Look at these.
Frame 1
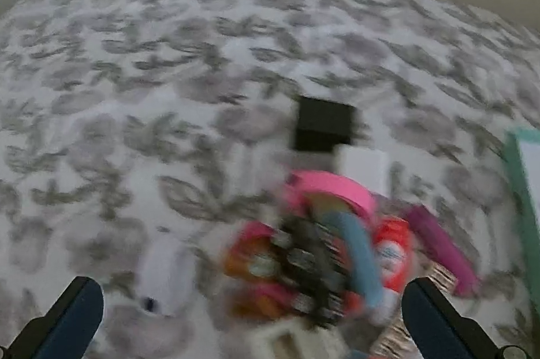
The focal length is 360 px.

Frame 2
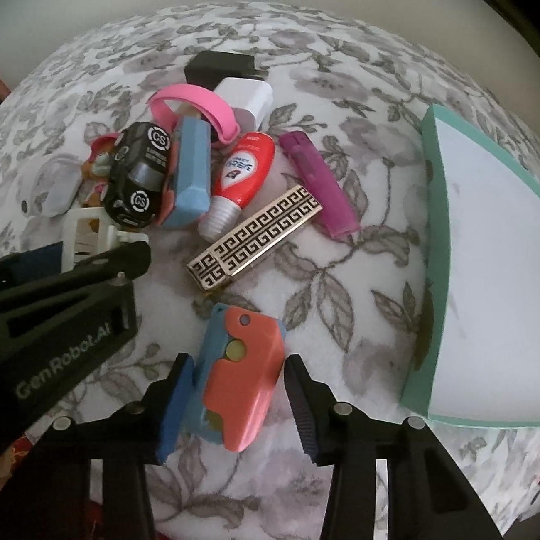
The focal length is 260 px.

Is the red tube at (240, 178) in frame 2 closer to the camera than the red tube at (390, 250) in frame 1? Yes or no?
yes

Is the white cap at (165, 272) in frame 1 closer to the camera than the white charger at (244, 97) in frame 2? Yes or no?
no

